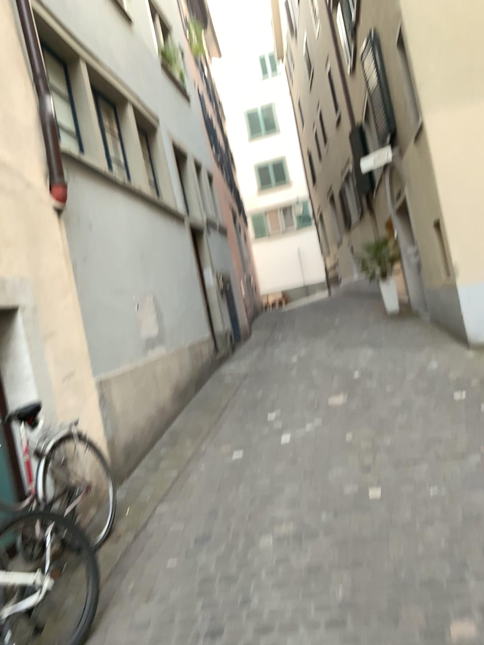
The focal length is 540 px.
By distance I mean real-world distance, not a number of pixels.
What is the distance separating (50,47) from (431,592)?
15.1 ft

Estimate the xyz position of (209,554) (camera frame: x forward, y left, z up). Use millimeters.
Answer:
(2869, 178, -1237)

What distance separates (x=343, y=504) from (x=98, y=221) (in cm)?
308

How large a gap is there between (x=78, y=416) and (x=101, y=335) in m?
0.89

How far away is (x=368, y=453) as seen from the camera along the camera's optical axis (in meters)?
3.83

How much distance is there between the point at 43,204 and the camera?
3.64m

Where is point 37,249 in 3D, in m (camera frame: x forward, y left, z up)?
(3.54, 1.34, 0.46)

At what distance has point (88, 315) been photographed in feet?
13.8

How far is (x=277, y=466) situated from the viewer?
3.95 m

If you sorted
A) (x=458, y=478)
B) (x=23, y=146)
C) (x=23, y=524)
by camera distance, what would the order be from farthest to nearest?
1. (x=23, y=146)
2. (x=458, y=478)
3. (x=23, y=524)

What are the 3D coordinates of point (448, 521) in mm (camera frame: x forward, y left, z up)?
(2738, -1039, -1015)

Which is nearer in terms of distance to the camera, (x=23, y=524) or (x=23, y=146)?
(x=23, y=524)

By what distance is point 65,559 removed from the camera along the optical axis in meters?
2.92

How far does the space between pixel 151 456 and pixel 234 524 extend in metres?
1.72

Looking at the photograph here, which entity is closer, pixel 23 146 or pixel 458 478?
pixel 458 478

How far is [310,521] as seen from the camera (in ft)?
9.91

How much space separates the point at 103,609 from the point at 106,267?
289 cm

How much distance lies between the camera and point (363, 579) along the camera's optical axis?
94.5 inches

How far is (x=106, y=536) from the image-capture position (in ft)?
10.5

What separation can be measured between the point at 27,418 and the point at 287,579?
5.32 ft

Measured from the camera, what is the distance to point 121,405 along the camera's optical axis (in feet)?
14.8

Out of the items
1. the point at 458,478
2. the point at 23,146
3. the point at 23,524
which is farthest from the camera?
the point at 23,146
